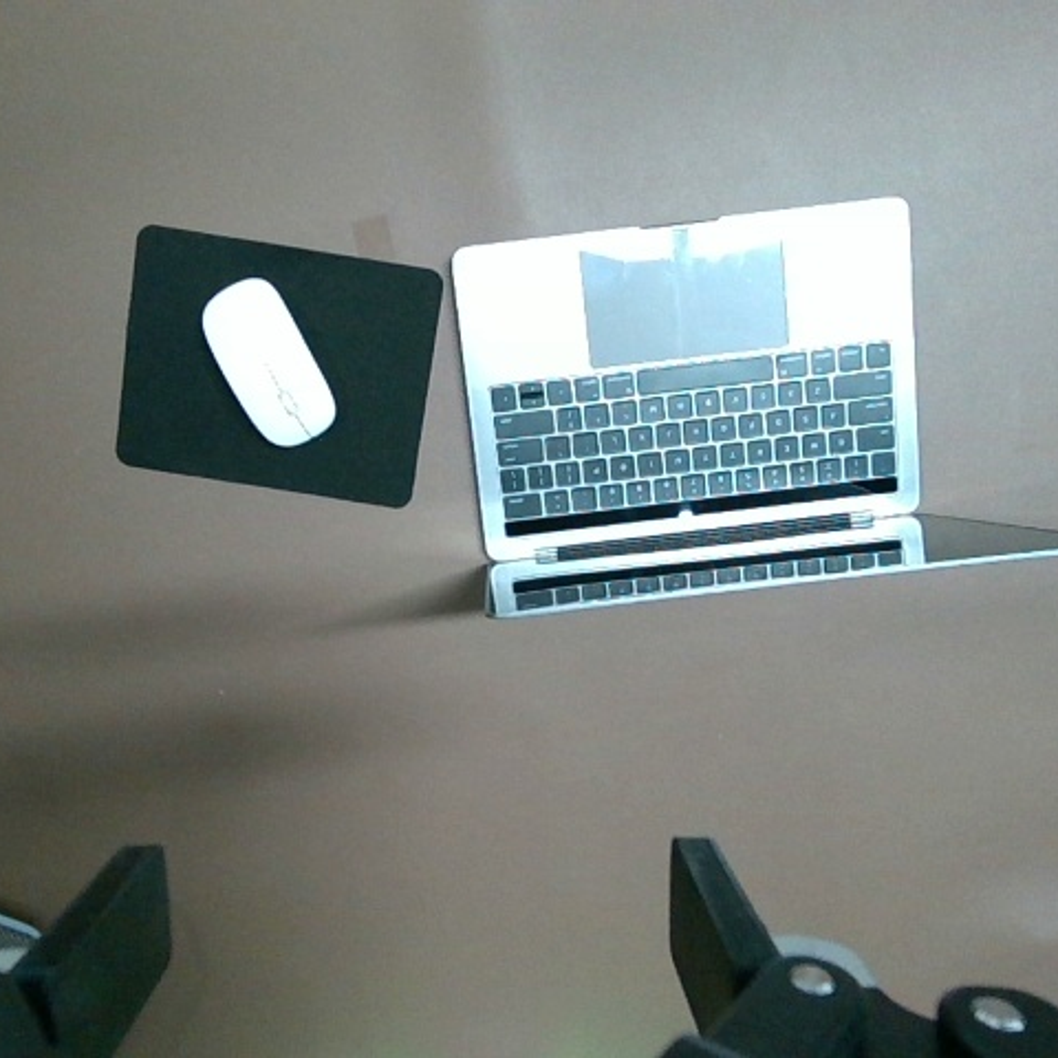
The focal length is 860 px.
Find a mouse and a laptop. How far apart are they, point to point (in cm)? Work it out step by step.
Mouse: at (265, 364), depth ≈ 55.6 cm
Laptop: at (691, 386), depth ≈ 57.4 cm
Offset across the image ≈ 28.2 cm
Depth offset = 57.4 - 55.6 = 1.8 cm
Straight-line distance = sqrt(offset across the image^2 + depth offset^2) = sqrt(28.2^2 + 1.8^2) = 28.3 cm
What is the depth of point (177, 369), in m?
0.576
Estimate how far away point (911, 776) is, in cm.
62.1
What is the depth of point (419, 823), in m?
0.626
